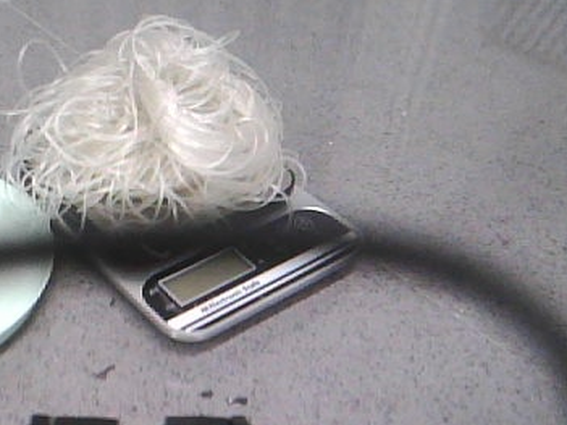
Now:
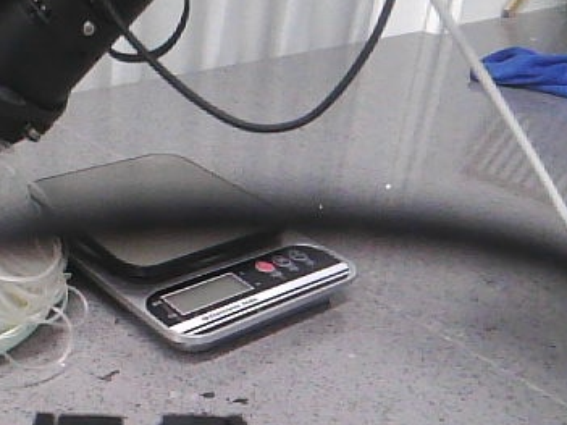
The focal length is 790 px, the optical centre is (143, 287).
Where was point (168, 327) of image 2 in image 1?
[165, 321]
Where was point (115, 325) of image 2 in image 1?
[110, 308]
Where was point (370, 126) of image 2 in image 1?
[387, 29]
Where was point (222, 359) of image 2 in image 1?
[221, 349]
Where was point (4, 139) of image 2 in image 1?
moved
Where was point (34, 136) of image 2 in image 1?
moved
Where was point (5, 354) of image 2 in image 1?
out of view
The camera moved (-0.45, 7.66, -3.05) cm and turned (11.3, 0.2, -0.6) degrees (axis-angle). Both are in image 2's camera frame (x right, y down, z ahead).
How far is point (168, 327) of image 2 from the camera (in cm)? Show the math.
In image 1: (165, 321)
Lens distortion: small
With the camera's turn undone = (165, 321) rotated by (-11.3, -0.2, 0.6) degrees = (162, 481)
Disparity in y = 481 − 327 = 154 px
Pixels from centre = 481 − 287 = 194 px
Depth = (focal length × move down − pixels from centre × move ahead) / disparity = (790 × 7.66 − 194 × (-3.05)) / 154 = (6051.4 − (-591.7)) / 154 = 6643.1 / 154 = 43.1 cm
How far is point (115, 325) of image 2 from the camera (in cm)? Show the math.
In image 1: (110, 308)
Lens distortion: small
With the camera's turn undone = (110, 308) rotated by (-11.3, -0.2, 0.6) degrees = (105, 466)
Disparity in y = 466 − 325 = 141 px
Pixels from centre = 466 − 287 = 179 px
Depth = (focal length × move down − pixels from centre × move ahead) / disparity = (790 × 7.66 − 179 × (-3.05)) / 141 = (6051.4 − (-545.95)) / 141 = 6597.35 / 141 = 46.8 cm
